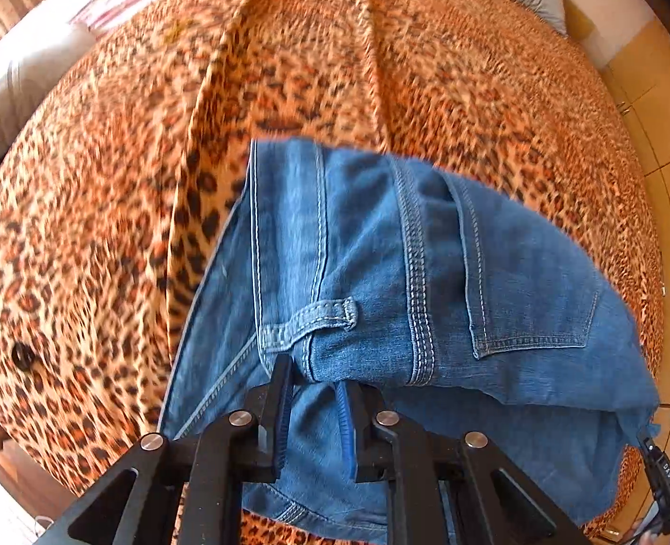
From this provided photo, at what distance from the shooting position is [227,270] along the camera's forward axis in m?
0.167

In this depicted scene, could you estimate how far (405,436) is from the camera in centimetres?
6.8

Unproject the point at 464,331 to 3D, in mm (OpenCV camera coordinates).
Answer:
(57, 25, 118)

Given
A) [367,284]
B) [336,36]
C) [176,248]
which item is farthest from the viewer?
[336,36]

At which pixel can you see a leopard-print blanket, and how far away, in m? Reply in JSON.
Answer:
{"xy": [90, 213], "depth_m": 0.160}

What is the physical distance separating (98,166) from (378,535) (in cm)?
33.0

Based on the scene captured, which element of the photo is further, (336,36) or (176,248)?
(336,36)

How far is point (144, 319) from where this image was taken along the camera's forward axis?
0.509 ft

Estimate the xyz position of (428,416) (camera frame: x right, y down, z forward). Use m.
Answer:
(0.054, 0.079, 0.143)

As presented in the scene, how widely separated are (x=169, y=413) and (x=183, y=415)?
0.035ft

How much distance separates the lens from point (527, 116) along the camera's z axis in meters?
0.293

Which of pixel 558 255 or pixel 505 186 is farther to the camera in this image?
pixel 505 186

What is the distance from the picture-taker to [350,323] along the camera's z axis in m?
0.111

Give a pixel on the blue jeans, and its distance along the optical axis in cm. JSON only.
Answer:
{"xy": [422, 270], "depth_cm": 11.8}

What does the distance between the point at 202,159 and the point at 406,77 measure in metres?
0.223

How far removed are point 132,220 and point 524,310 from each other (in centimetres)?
24.6

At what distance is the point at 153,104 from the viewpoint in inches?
7.42

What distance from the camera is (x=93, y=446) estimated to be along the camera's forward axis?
12.3 cm

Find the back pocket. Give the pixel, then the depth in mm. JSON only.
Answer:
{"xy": [531, 284], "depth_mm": 133}

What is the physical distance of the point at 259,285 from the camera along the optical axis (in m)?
0.145
